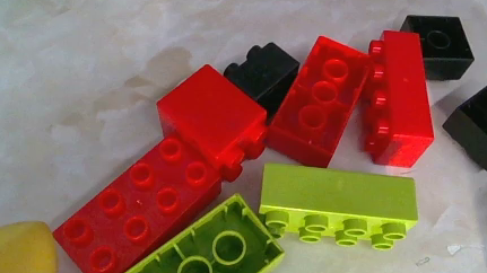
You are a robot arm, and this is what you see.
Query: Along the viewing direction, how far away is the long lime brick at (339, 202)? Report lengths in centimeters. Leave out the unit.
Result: 17.7
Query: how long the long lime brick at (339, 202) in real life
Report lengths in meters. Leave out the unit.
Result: 0.063
